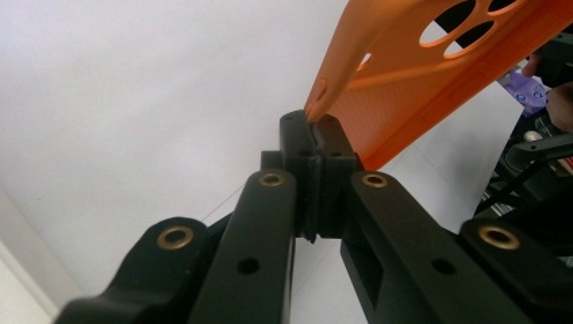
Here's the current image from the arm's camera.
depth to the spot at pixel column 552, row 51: 9.4 inches
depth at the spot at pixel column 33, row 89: 8.5 inches
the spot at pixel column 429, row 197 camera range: 12.7 inches
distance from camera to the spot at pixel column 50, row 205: 7.6 inches
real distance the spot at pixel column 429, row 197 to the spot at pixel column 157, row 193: 10.8 inches
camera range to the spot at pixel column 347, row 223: 3.4 inches
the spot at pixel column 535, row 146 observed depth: 8.6 inches
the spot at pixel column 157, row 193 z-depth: 8.7 inches
